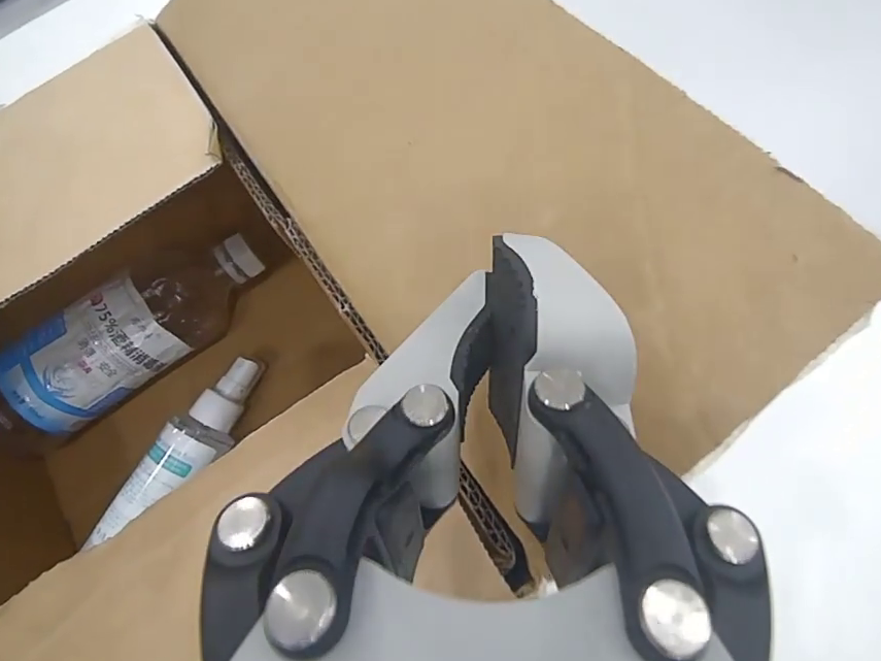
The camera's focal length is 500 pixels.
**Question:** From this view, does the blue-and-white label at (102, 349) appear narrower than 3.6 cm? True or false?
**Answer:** false

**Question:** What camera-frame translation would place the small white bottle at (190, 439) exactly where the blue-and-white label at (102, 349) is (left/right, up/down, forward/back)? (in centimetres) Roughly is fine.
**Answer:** left 6 cm / up 5 cm / forward 0 cm

